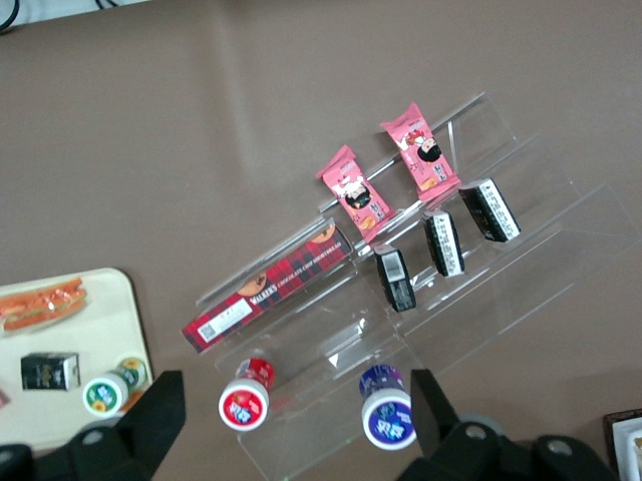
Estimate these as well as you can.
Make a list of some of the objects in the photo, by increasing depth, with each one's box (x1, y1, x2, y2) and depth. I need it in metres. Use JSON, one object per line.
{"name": "white bottle green lid", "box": [361, 389, 416, 451], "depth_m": 0.369}
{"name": "white bottle green lid", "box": [219, 378, 269, 431], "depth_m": 0.431}
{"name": "small black box", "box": [459, 178, 521, 243], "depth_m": 0.438}
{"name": "small black box", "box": [423, 210, 464, 277], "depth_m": 0.440}
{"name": "small black box", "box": [373, 245, 416, 312], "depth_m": 0.444}
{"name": "red plaid cookie box", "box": [182, 225, 351, 353], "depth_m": 0.476}
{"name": "pink snack packet", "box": [381, 102, 459, 202], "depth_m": 0.512}
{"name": "pink snack packet", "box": [316, 145, 395, 243], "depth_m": 0.513}
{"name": "packaged hot dog", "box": [0, 278, 87, 334], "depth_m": 0.522}
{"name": "white bottle green lid", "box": [82, 373, 129, 418], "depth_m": 0.525}
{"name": "small black box", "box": [21, 353, 80, 390], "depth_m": 0.582}
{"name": "clear acrylic display stand", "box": [201, 95, 640, 481], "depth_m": 0.595}
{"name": "white tray", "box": [0, 269, 149, 450], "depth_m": 0.604}

